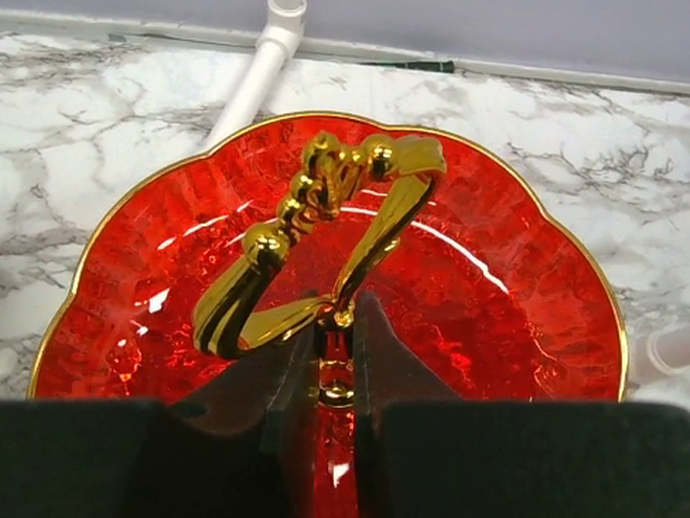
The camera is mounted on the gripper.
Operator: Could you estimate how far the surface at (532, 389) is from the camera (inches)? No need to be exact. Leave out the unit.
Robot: 6
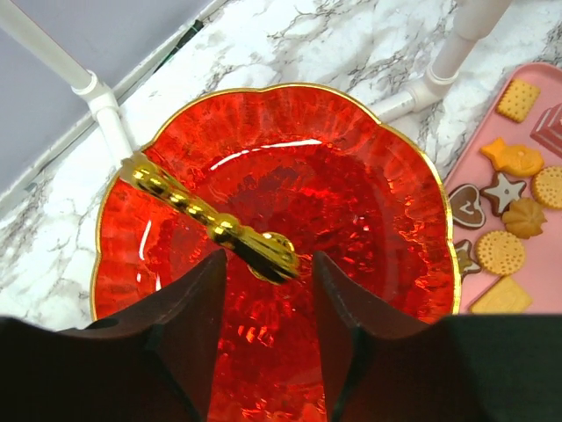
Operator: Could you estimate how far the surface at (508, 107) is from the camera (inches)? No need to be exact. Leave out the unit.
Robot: 15
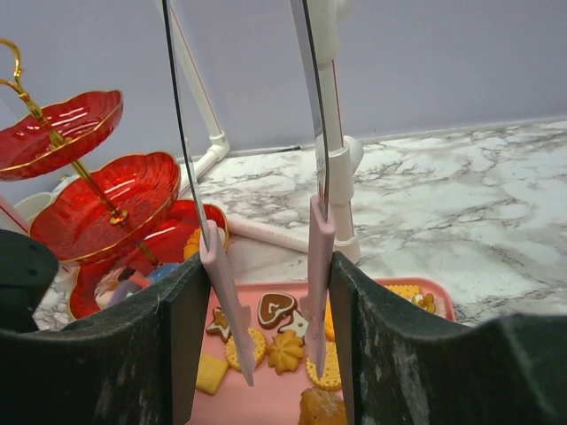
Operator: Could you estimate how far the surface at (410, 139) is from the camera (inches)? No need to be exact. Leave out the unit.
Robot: 25
